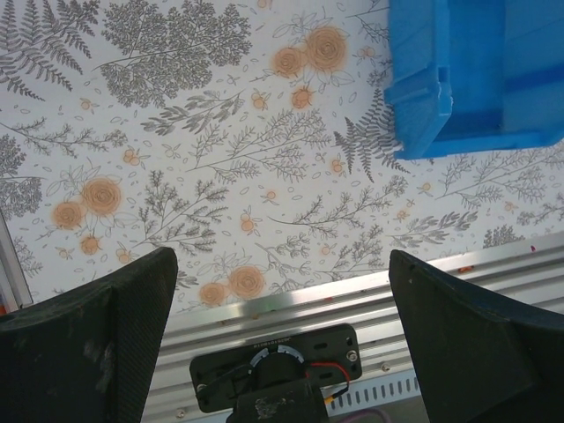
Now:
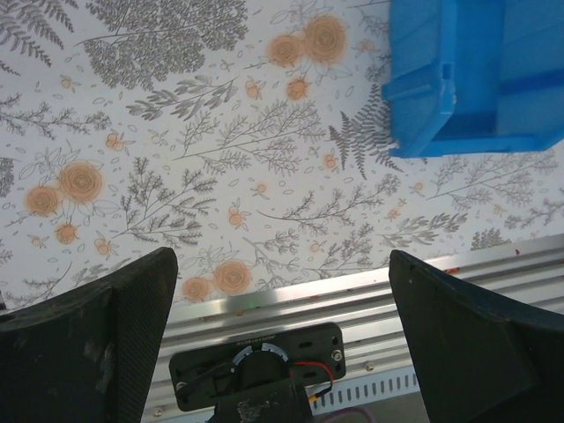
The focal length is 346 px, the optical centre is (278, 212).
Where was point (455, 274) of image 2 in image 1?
[467, 272]
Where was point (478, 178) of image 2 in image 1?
[486, 176]
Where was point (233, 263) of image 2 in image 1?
[246, 267]
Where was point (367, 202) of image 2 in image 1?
[376, 204]
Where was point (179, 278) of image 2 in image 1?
[196, 284]
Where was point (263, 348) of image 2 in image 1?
[279, 350]
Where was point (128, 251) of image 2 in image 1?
hidden
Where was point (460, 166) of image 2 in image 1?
[467, 164]
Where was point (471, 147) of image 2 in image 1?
[475, 146]
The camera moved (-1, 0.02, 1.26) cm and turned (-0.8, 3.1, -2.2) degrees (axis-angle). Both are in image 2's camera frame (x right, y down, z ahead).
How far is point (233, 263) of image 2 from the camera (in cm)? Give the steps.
Same point in image 1: (246, 267)
Lens distortion: small
With the camera's turn undone = (246, 267) rotated by (0.8, -3.1, 2.2) degrees = (225, 261)
Parallax in x = 225 − 233 = -8 px, too small to triangulate
Depth ≈ 37.8 cm
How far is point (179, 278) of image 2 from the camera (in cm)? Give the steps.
Same point in image 1: (196, 284)
Lens distortion: small
With the camera's turn undone = (196, 284) rotated by (0.8, -3.1, 2.2) degrees = (174, 276)
Parallax in x = 174 − 179 = -5 px, too small to triangulate
Depth ≈ 37.4 cm
